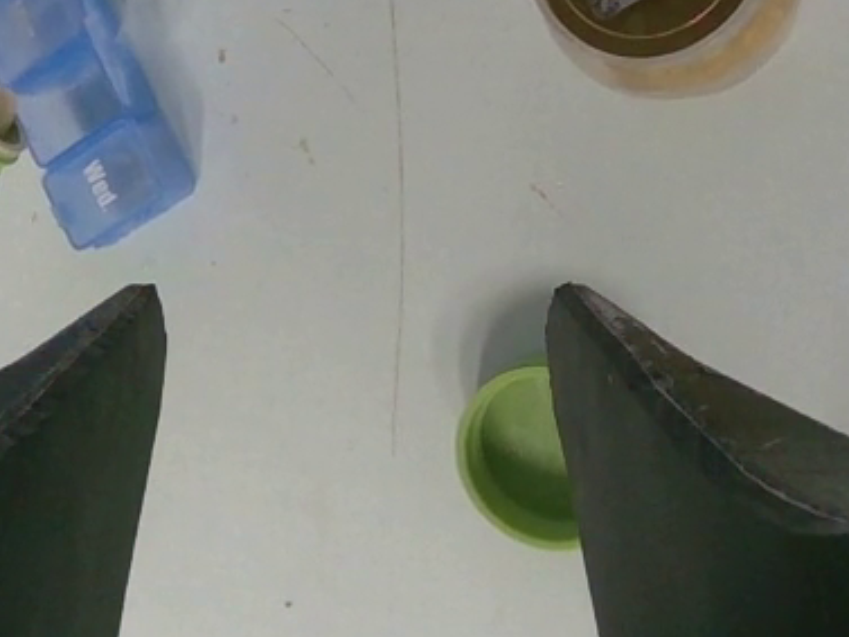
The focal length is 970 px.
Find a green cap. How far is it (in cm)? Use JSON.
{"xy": [514, 473], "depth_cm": 26.8}
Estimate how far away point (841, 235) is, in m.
0.23
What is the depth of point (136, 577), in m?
0.33
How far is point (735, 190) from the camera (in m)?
0.24
